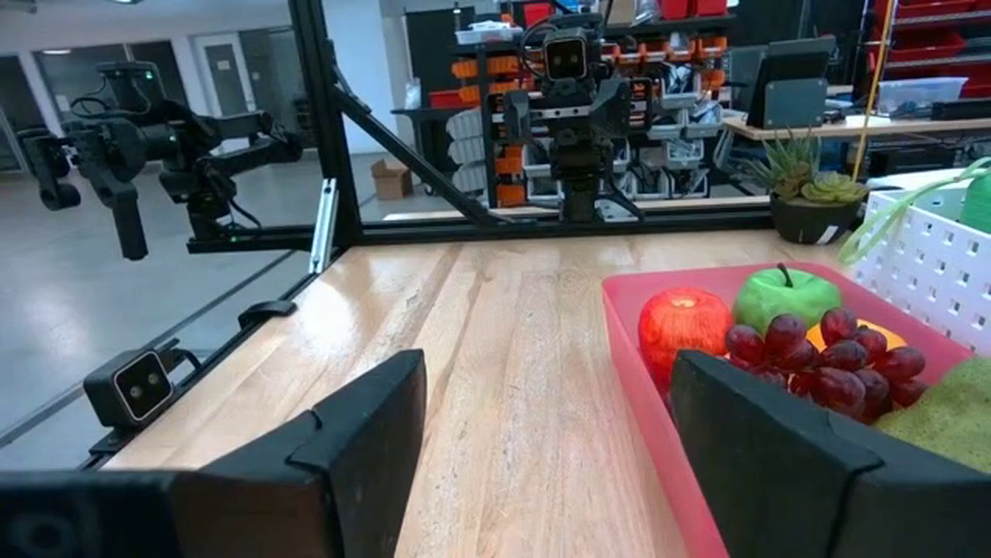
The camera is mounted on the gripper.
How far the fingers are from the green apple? I estimate 324 millimetres.
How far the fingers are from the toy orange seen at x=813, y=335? I estimate 293 millimetres.
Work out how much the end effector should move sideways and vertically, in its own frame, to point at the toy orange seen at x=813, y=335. It's 195 millimetres right and 94 millimetres down.
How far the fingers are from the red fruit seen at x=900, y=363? I estimate 290 millimetres.
